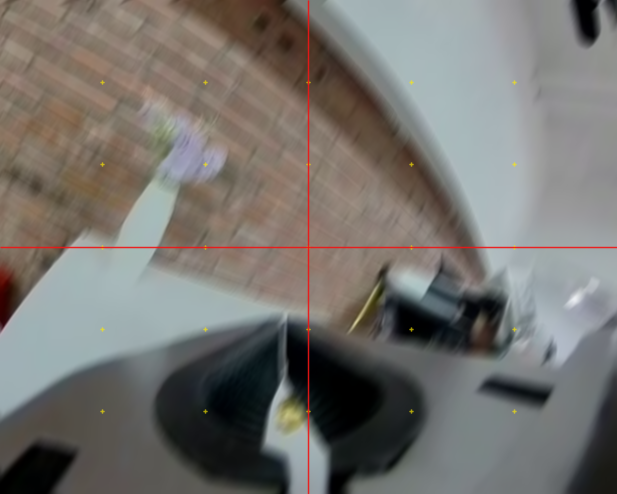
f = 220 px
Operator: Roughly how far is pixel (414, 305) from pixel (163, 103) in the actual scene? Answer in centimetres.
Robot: Looks like 41.4cm.
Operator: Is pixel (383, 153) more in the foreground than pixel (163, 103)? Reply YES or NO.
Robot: NO
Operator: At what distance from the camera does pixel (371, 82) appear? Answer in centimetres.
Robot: 48.8cm or so.
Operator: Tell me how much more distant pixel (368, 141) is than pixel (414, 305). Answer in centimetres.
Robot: Just about 43.4cm.
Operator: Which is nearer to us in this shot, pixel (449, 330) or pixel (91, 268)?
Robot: Looks like pixel (449, 330).
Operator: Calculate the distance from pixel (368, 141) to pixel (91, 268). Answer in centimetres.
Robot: Just about 79.2cm.
